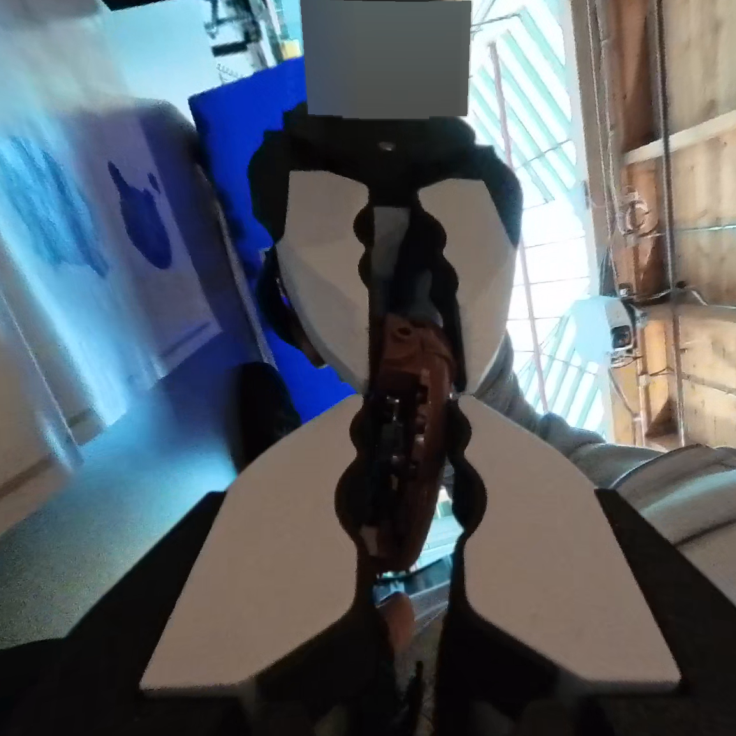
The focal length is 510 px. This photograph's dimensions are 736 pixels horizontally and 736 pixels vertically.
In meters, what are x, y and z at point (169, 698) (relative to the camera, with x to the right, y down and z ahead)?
(-0.024, 0.041, 0.060)

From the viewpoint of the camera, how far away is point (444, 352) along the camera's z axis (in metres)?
0.130

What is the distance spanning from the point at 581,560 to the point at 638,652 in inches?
0.63

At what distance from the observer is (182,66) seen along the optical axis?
1.636 ft

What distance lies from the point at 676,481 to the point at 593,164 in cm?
417.2

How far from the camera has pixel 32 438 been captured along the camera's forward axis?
0.380ft

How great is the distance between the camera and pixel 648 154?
143.41 inches

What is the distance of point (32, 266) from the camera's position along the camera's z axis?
154mm

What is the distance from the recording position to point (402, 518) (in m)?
0.117

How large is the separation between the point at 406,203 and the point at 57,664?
18.1 cm

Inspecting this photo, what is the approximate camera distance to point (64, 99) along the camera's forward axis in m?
0.215

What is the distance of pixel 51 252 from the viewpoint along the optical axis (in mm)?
167

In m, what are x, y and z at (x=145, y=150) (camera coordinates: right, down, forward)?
(-0.113, -0.110, 0.302)

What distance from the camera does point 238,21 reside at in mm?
3990

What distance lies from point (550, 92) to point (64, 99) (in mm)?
5684

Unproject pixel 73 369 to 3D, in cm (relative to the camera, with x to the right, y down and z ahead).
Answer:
(-8.2, 0.3, 15.6)
